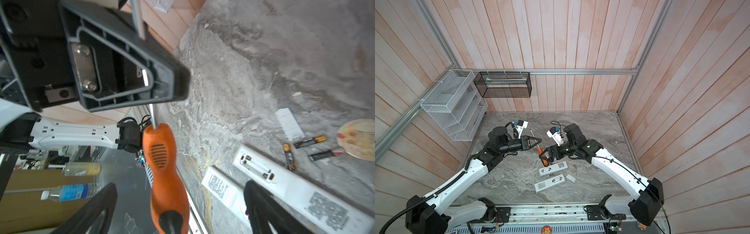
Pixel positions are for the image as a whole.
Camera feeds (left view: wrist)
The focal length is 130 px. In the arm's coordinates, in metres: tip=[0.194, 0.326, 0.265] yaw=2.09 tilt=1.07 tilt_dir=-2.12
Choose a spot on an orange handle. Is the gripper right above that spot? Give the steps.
Orange handle: at (164, 172)
Where the gripper would land: (177, 189)
Gap right in the picture: about 0.000 m
Gap up in the picture: about 0.010 m
Picture right, in the arm's axes = (cos(yaw), sin(yaw)) = (cos(2.09), sin(2.09)) = (-0.496, 0.868)
Picture up, in the arm's axes = (-sin(yaw), cos(yaw)) = (-0.868, -0.496)
Move = gap right * picture right + gap up * picture up = 0.000 * (-0.496, 0.868) + 0.010 * (-0.868, -0.496) = (-0.009, -0.005) m
Target = tip + move = (0.194, 0.326) + (-0.009, -0.005) = (0.185, 0.321) m
Length of the move = sqrt((-0.009)^2 + (-0.005)^2) = 0.010 m
Lined up (within 0.02 m)? 0.010 < 0.02, so yes
